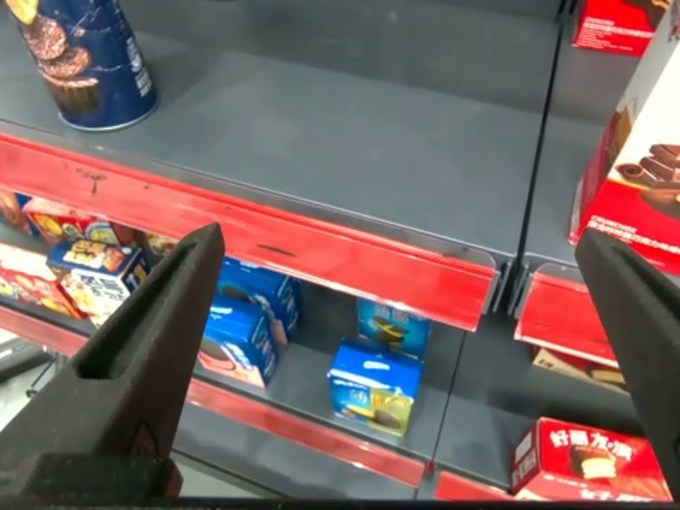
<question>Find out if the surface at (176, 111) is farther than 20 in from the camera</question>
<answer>nope</answer>
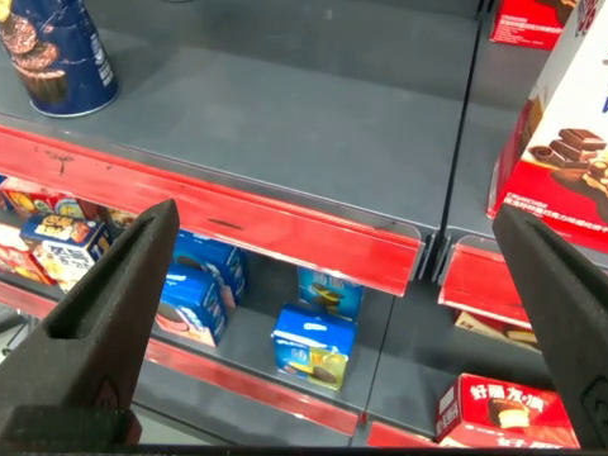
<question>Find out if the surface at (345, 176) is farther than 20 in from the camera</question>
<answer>nope</answer>
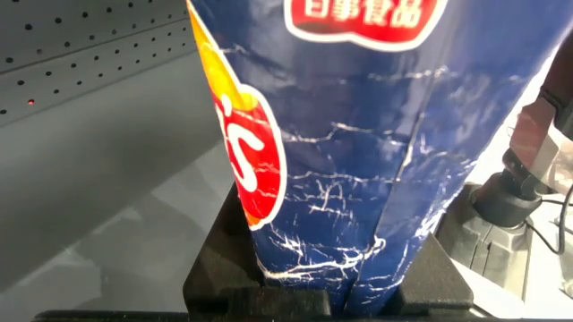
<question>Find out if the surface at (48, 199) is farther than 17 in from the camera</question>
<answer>nope</answer>
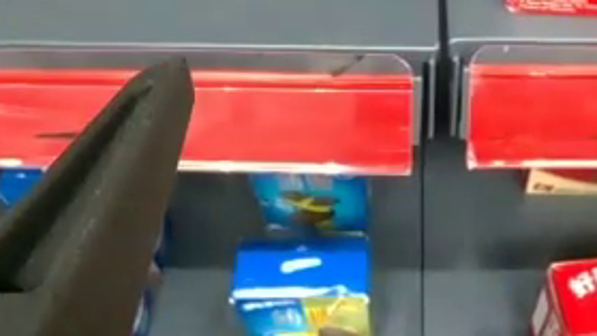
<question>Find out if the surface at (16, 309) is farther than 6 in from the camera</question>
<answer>nope</answer>
